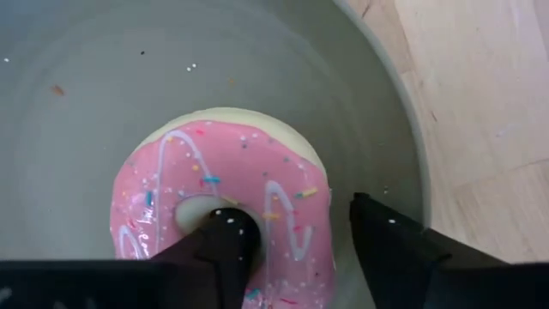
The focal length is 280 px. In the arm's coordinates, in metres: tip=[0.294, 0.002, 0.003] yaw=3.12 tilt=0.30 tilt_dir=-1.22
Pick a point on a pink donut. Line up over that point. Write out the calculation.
Pink donut: pixel (225, 206)
Where the gripper would land: (303, 202)
Error right in the picture ≈ -0.022 m
Error up in the picture ≈ 0.005 m
Picture right, in the arm's axes = (cos(yaw), sin(yaw)) = (cos(3.12), sin(3.12)) = (-1.000, 0.022)
Picture up, in the arm's axes = (-sin(yaw), cos(yaw)) = (-0.022, -1.000)
Move = error right · picture right + error up · picture up = -0.022 · (-1.000, 0.022) + 0.005 · (-0.022, -1.000) = (0.022, -0.005) m
Goal = tip + move = (0.294, 0.002) + (0.022, -0.005) = (0.316, -0.003) m
Distance to move = √(0.022² + (-0.005)²) = 0.023 m
Already lined up (within 0.02 m)? 0.023 ≥ 0.02, so no
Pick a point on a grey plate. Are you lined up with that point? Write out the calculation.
Grey plate: pixel (78, 95)
Where the gripper would land: (303, 202)
Error right in the picture ≈ -0.096 m
Error up in the picture ≈ 0.043 m
Picture right, in the arm's axes = (cos(yaw), sin(yaw)) = (cos(3.12), sin(3.12)) = (-1.000, 0.022)
Picture up, in the arm's axes = (-sin(yaw), cos(yaw)) = (-0.022, -1.000)
Move = error right · picture right + error up · picture up = -0.096 · (-1.000, 0.022) + 0.043 · (-0.022, -1.000) = (0.095, -0.045) m
Goal = tip + move = (0.294, 0.002) + (0.095, -0.045) = (0.389, -0.043) m
Distance to move = √(0.095² + (-0.045)²) = 0.105 m
Lined up (within 0.02 m)? 0.105 ≥ 0.02, so no
